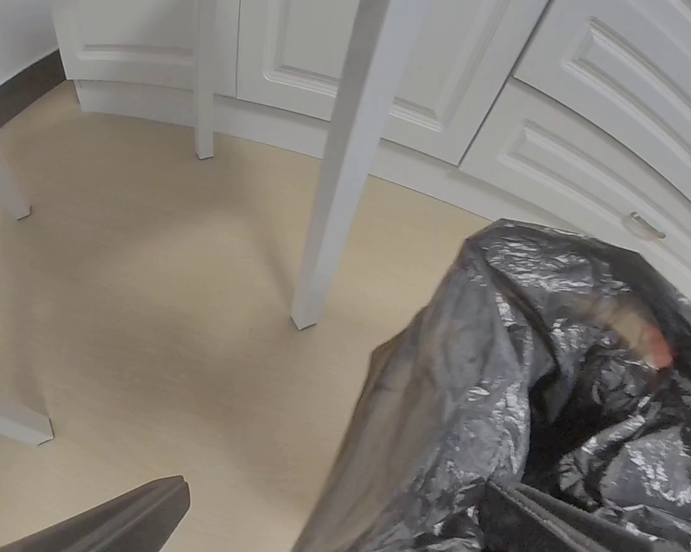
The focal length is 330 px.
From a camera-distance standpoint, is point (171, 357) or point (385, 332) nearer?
point (171, 357)

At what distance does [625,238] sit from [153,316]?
2.753 ft

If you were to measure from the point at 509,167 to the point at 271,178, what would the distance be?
40.7cm

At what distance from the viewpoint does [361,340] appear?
1.329 feet

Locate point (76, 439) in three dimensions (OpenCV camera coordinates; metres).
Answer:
(-0.284, 0.162, 0.250)

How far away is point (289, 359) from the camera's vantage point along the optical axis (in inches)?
14.40

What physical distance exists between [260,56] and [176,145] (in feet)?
0.729

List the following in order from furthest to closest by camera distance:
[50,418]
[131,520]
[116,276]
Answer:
[116,276], [50,418], [131,520]

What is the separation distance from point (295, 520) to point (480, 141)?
1.930 ft

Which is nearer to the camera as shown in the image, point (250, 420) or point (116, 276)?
point (250, 420)

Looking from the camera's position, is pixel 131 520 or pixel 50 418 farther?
pixel 50 418

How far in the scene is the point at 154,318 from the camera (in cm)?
35.3

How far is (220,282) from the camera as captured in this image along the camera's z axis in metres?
0.404

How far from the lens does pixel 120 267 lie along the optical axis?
1.249 feet

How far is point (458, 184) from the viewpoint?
1.932 ft

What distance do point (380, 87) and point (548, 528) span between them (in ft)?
0.670

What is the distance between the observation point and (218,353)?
0.349 metres

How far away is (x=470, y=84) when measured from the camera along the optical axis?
44.1cm

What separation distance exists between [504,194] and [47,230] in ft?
2.525

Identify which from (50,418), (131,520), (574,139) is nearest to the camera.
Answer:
(131,520)

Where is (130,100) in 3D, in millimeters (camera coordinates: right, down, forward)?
(-422, -368, 548)

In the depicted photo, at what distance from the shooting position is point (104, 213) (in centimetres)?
42.5

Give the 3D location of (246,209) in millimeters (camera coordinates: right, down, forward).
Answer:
(-151, -105, 491)
